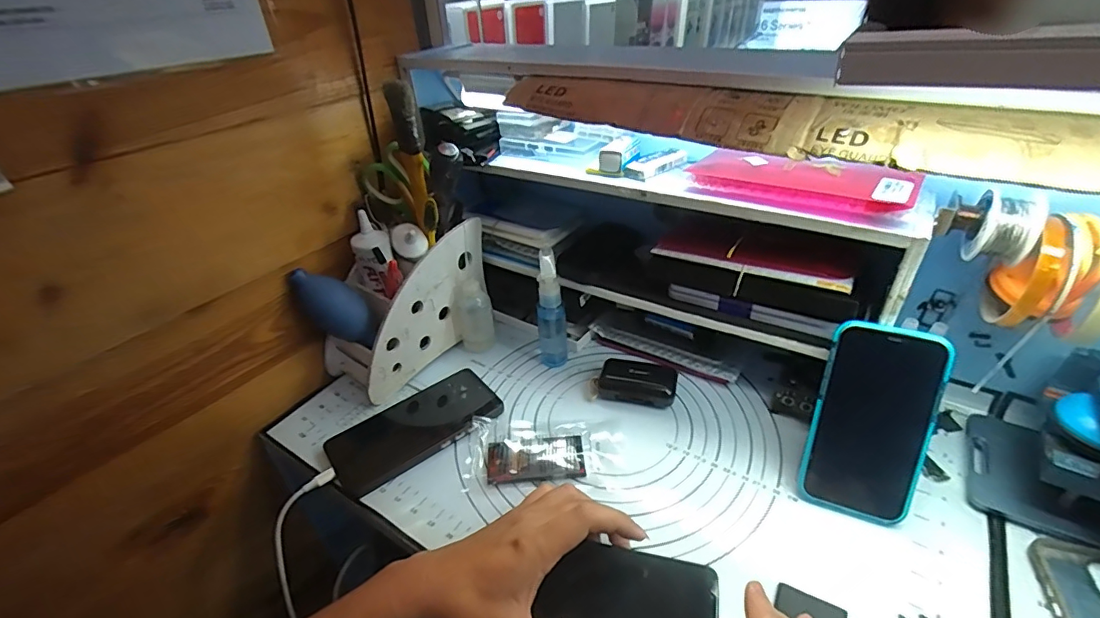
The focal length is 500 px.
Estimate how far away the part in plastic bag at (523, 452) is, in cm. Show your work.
Edges: (477, 450), (586, 447)
Actual size ~ 10.1 cm
Apparent size = sqrt((586 - 477)**2 + (450 - 447)**2) = 109 px
Distance = focal length * actual size / apparent size = 500 * 10.1 / 109 = 46.3 cm
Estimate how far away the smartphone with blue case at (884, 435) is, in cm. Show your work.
Edges: (900, 327), (847, 514)
Actual size ~ 15.0 cm
Apparent size = sqrt((900 - 847)**2 + (514 - 327)**2) = 194 px
Distance = focal length * actual size / apparent size = 500 * 15.0 / 194 = 38.7 cm
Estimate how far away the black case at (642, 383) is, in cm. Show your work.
Edges: (598, 377), (676, 389)
Actual size ~ 8.2 cm
Apparent size = sqrt((676 - 598)**2 + (389 - 377)**2) = 79 px
Distance = focal length * actual size / apparent size = 500 * 8.2 / 79 = 51.9 cm
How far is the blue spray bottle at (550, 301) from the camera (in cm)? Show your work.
Edges: (547, 248), (554, 367)
Actual size ~ 12.8 cm
Apparent size = sqrt((554 - 547)**2 + (367 - 248)**2) = 119 px
Distance = focal length * actual size / apparent size = 500 * 12.8 / 119 = 53.8 cm
